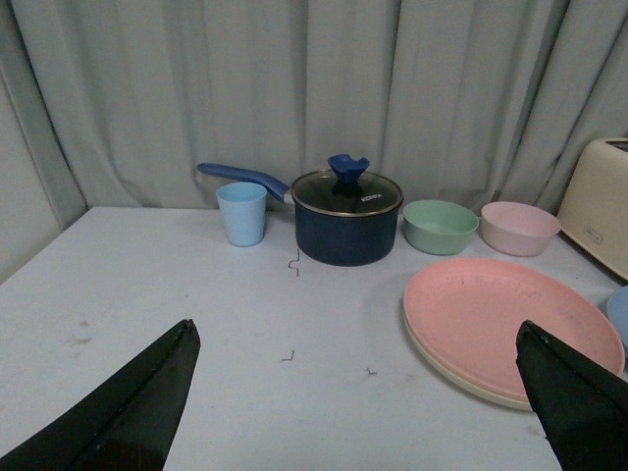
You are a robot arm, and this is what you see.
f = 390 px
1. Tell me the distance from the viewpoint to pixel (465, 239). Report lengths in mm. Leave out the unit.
595
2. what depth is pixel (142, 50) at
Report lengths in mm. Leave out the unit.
547
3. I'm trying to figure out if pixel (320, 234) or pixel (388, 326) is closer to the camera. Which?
pixel (388, 326)
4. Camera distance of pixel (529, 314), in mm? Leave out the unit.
483
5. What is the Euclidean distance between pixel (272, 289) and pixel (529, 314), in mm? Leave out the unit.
328
